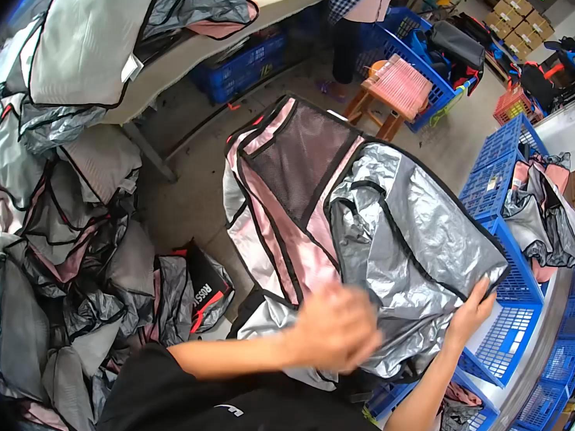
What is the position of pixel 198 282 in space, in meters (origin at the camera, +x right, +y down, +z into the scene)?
(-0.429, 0.313, 1.045)

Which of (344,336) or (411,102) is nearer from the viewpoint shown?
(344,336)

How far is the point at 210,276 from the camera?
3.367 feet

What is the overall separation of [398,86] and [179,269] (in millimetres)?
1210

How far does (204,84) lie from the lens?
3.696ft

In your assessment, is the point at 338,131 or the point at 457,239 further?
the point at 338,131

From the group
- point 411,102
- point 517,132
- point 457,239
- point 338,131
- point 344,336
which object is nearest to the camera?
point 344,336

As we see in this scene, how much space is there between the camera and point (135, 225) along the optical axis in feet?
2.929

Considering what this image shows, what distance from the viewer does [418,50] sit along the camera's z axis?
1122mm

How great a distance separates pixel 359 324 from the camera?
0.268 m

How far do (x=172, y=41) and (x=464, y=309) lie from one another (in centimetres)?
93.0

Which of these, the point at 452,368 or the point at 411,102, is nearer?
the point at 452,368

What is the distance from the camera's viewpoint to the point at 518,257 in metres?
0.759

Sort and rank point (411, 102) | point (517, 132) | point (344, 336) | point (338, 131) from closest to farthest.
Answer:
point (344, 336), point (338, 131), point (411, 102), point (517, 132)

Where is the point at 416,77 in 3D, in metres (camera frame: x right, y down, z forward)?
(0.522, -0.587, 0.767)

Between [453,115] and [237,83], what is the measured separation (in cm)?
171.0

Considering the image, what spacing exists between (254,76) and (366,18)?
29.38 inches

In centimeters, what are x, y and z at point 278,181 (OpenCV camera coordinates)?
(-1.6, -5.7, 40.3)

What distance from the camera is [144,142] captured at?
79.6 cm

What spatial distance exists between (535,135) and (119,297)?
2721 millimetres

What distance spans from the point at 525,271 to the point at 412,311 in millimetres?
1134

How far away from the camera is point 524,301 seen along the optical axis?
827 mm

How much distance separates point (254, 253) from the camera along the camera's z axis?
21.43 inches
